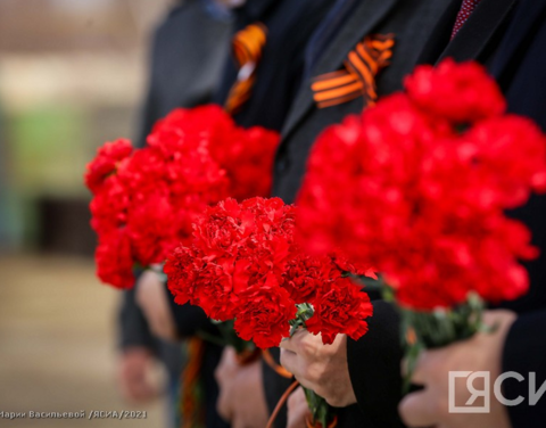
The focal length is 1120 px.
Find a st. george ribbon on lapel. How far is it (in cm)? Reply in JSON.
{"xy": [355, 73], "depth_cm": 124.7}
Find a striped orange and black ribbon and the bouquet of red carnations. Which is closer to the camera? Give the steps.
Striped orange and black ribbon: at (246, 64), depth ≈ 156.3 cm
Bouquet of red carnations: at (170, 186), depth ≈ 114.4 cm
Compare the depths: 114.4 < 156.3
Closer: bouquet of red carnations
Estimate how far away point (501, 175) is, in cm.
82.0
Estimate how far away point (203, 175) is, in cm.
115.7
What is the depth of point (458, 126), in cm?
85.0
